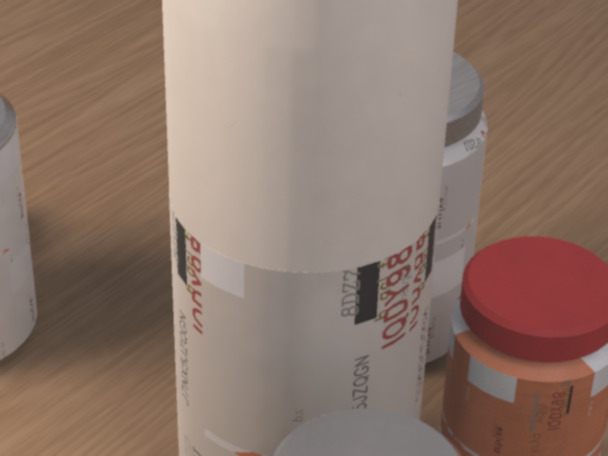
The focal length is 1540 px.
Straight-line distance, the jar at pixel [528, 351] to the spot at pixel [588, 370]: 1in.
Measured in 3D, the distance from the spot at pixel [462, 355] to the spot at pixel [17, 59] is 16in.
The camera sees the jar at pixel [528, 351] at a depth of 21in.
